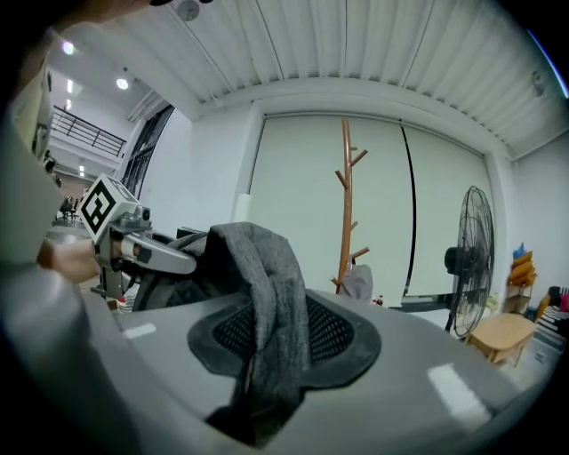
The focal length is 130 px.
how far away is the point at (x=270, y=175) from the point at (x=326, y=149)
Use metres.
The vector from the point at (x=326, y=149) to the point at (x=270, y=175) has a length of 0.66 m.
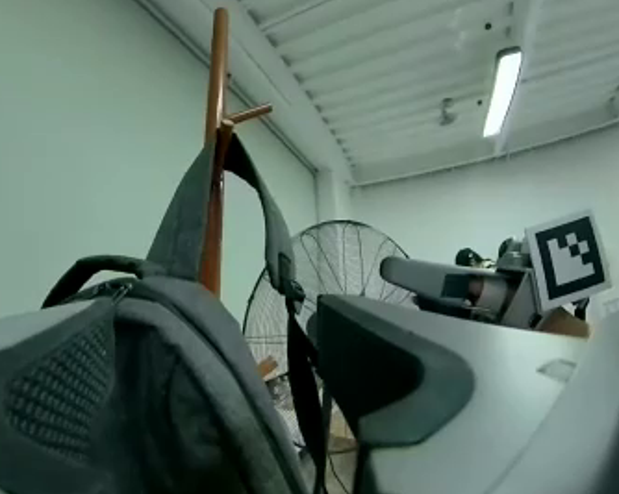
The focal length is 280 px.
how far away is the point at (x=456, y=304) from the point at (x=382, y=206)
Use metres.
The vector from the point at (x=382, y=206) to the point at (x=456, y=304) has a length of 3.80 m.
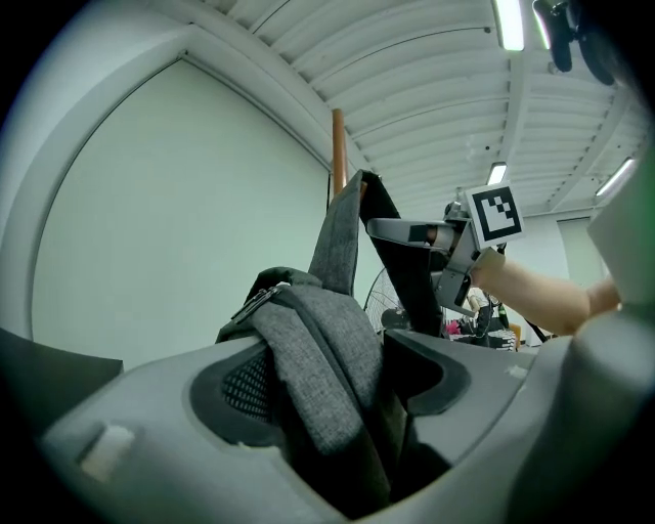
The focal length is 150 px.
how far away is the point at (x=208, y=325) from the point at (x=340, y=153)
Use metres.
The vector from the point at (x=340, y=153) to the point at (x=208, y=325) has a length of 0.86 m.
